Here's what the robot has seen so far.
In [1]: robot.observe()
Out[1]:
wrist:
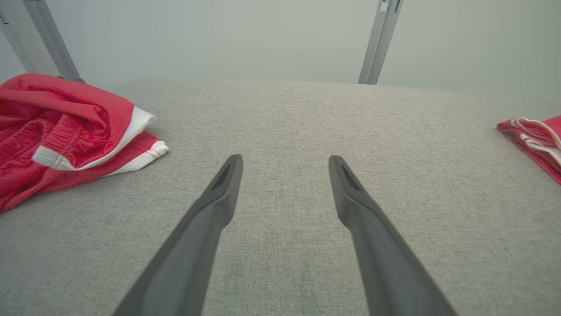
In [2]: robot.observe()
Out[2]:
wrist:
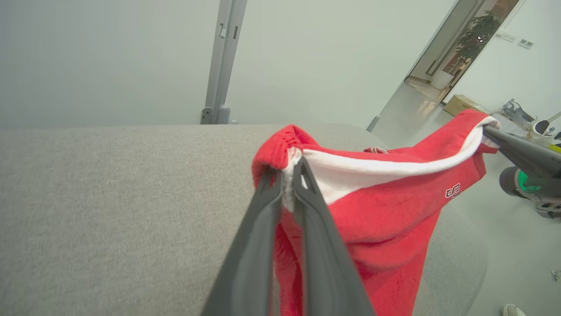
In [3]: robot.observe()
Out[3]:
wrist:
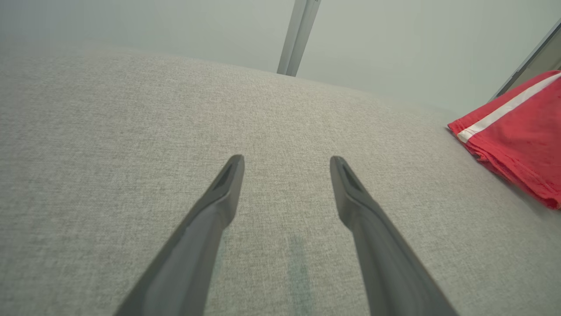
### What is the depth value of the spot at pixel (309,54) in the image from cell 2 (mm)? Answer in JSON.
{"estimate_mm": 780}

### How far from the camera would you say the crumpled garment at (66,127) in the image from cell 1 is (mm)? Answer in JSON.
{"estimate_mm": 165}

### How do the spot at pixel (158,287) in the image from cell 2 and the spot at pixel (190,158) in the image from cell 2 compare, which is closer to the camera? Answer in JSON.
{"estimate": "spot at pixel (158,287) in the image from cell 2"}

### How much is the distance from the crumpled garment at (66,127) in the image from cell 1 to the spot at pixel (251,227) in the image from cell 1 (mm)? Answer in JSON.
{"estimate_mm": 170}

